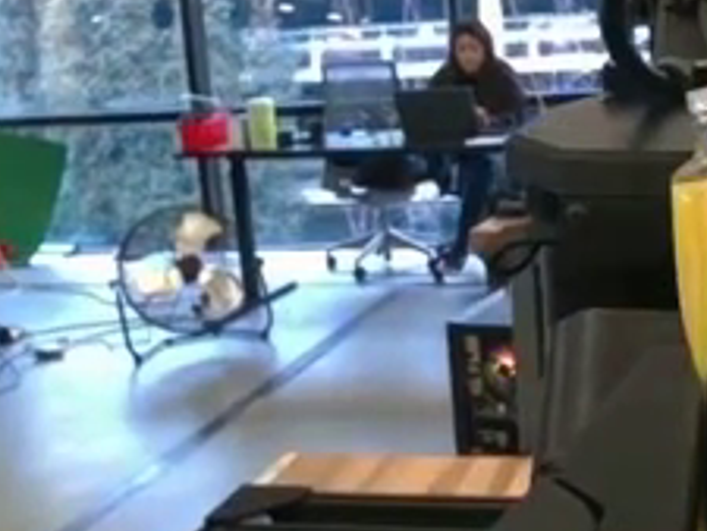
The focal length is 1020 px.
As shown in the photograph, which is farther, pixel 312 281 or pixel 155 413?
pixel 312 281

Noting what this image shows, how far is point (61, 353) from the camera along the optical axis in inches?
172.60

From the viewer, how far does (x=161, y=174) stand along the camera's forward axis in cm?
521.9

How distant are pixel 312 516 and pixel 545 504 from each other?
2.421 ft

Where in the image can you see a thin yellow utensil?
(702,293)

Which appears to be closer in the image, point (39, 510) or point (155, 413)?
point (39, 510)

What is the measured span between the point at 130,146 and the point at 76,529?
2725mm

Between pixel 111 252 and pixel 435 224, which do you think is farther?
pixel 111 252

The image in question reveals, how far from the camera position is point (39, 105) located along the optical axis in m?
5.408

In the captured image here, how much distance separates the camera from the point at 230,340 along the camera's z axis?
4255 millimetres

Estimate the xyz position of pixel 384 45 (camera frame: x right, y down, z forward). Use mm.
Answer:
(159, -1012, 4760)

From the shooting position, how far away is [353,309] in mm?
4507

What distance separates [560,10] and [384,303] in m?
1.510

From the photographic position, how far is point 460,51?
14.022ft

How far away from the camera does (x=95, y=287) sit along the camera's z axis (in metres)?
5.053

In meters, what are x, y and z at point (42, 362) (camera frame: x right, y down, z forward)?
(-1.142, 0.368, 4.328)

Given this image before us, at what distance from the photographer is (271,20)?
16.204ft

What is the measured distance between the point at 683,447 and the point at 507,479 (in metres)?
0.749
